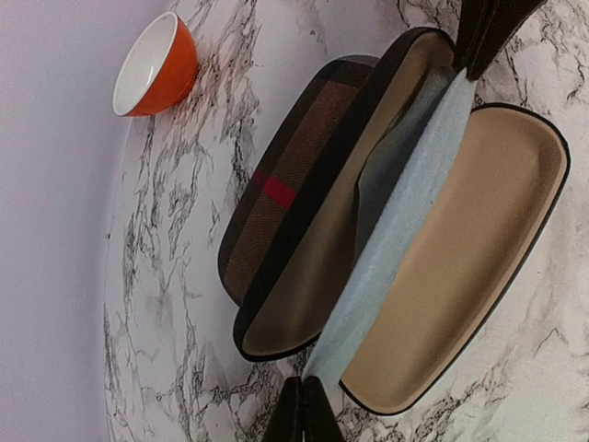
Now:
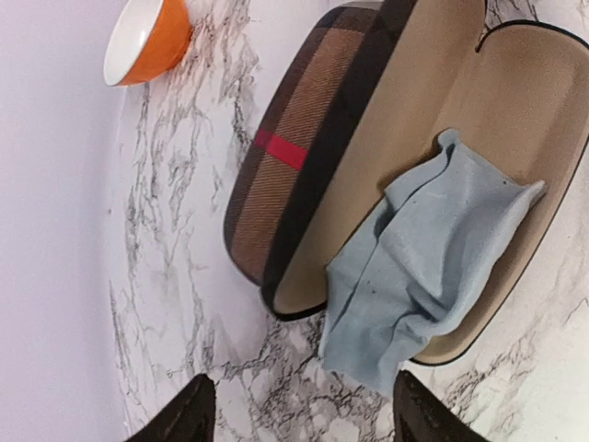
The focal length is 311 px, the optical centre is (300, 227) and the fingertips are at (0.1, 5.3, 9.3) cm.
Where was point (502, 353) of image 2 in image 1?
[476, 380]
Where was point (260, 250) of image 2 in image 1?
[249, 280]
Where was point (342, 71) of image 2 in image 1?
[335, 123]
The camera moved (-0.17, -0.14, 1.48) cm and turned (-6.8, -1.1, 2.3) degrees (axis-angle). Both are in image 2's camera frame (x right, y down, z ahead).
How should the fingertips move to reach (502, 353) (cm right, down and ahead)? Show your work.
Match in image 1: (476, 380)
Lens distortion: too large to triangulate
Depth ≈ 11.8 cm
Right of the camera ≈ 9.6 cm
Down from the camera ≈ 6.0 cm
Offset = (right, down, depth) − fingertips = (9.6, 6.0, 11.8) − (0.1, 5.3, 9.3) = (9.5, 0.7, 2.5) cm
If I closed now, would that point be between the fingertips? no
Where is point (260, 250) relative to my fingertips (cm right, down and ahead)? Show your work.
Match in image 1: (249, 280)
Lens distortion: small
With the camera's turn undone = (249, 280) rotated by (6.8, 1.1, -2.3) degrees = (257, 244)
Parallax in y = 244 − 250 = -6 px, too small to triangulate
Depth ≈ 14.6 cm
Right of the camera = (x − centre x) × depth / focal length = (260 − 300) × 14.6 / 311 = -1.9 cm
Down from the camera = (y − centre y) × depth / focal length = (250 − 227) × 14.6 / 311 = 1.1 cm
Offset = (right, down, depth) − fingertips = (-1.9, 1.1, 14.6) − (0.1, 5.3, 9.3) = (-2.0, -4.2, 5.3) cm
If I closed now, would that point be between the fingertips? no
